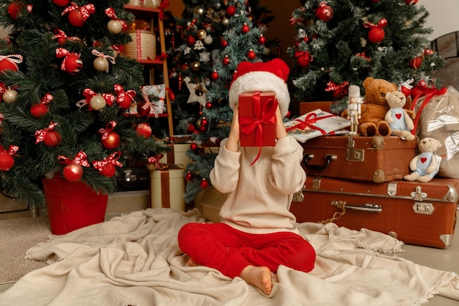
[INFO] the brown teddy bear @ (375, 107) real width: 0.6 ft
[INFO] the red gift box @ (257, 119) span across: 0.4 ft
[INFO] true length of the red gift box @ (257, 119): 0.6 ft
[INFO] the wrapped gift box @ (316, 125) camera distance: 8.0 ft
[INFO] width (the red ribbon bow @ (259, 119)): 0.4 ft
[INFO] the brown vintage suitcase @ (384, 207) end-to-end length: 2.0 ft
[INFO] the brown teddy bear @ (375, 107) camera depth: 7.9 ft
